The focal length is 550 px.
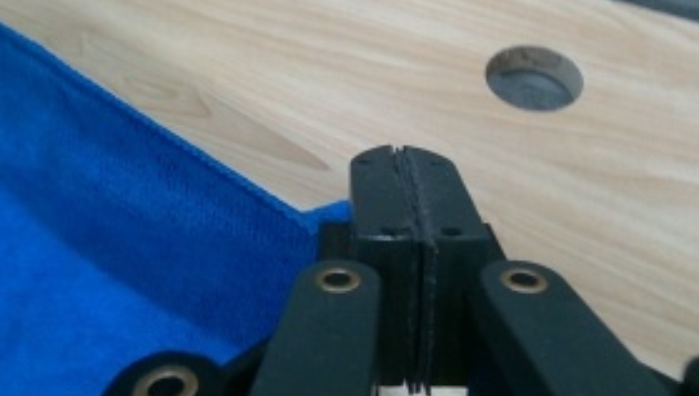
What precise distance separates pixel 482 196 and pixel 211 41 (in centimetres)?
18.0

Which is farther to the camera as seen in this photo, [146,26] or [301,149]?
[146,26]

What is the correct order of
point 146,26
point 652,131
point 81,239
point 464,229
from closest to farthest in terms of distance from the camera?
point 464,229 → point 81,239 → point 652,131 → point 146,26

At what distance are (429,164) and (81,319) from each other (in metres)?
0.173

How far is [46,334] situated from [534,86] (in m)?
0.251

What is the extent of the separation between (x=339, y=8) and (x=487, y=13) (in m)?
0.088

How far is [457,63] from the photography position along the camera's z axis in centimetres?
29.0

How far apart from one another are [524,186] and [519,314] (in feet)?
0.625

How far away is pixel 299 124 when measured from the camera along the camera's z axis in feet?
0.892

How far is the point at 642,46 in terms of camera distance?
0.291 meters

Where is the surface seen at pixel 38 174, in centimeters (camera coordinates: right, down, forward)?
(-13.2, -1.0, 22.9)

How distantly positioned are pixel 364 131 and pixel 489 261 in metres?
0.191

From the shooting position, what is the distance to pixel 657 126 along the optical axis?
0.851 feet

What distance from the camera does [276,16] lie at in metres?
0.321

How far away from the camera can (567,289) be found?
6.9cm

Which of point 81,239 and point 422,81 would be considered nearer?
point 81,239

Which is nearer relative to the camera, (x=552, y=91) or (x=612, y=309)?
(x=612, y=309)

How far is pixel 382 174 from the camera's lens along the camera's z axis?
0.106 metres

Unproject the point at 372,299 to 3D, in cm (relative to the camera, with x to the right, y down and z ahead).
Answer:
(0.3, 1.2, 6.8)

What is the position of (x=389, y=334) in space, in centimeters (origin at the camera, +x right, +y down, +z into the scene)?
(0.6, 2.0, 8.2)

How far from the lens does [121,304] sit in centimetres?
22.0

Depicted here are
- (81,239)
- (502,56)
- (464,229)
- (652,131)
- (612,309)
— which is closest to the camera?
(464,229)

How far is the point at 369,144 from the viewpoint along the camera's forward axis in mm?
262
